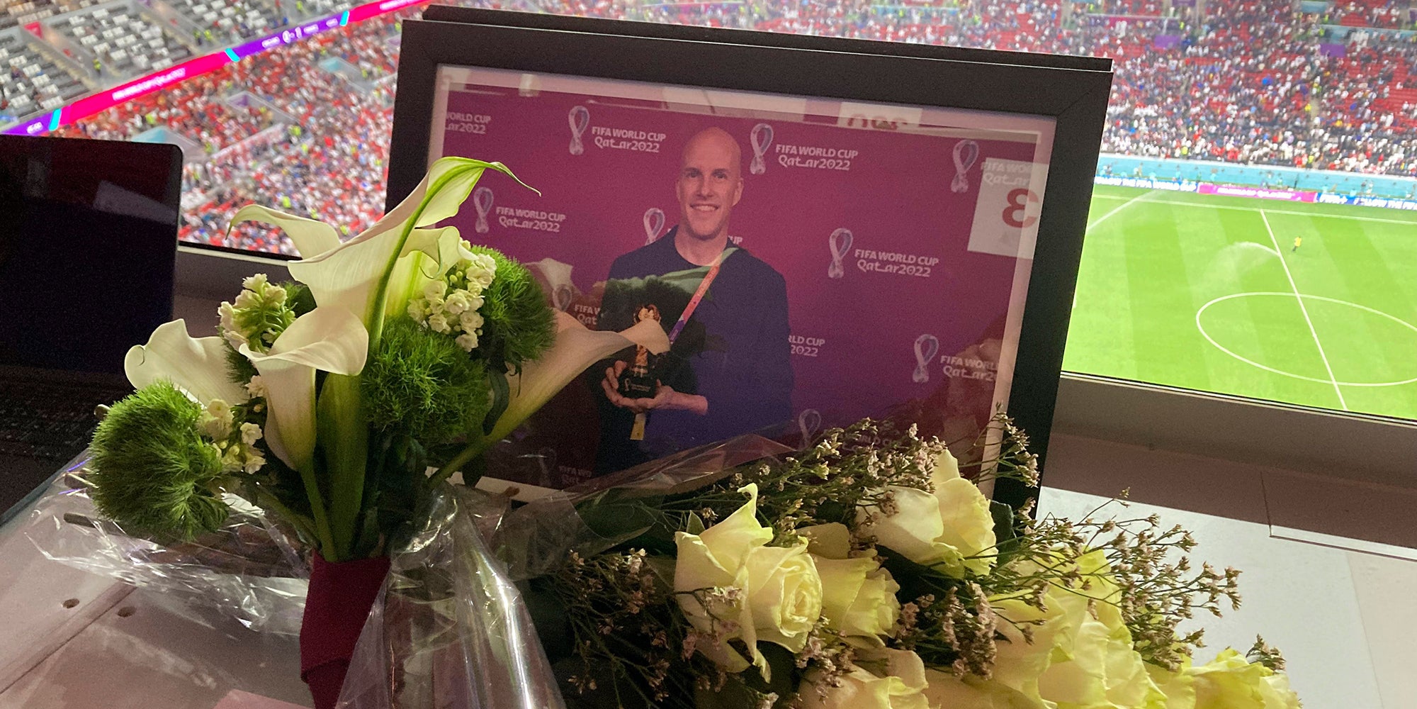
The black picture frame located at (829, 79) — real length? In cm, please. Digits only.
45.6
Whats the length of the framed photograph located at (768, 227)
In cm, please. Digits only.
45.9
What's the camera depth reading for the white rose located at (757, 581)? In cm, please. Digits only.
59.2
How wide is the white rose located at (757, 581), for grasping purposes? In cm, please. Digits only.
7.2
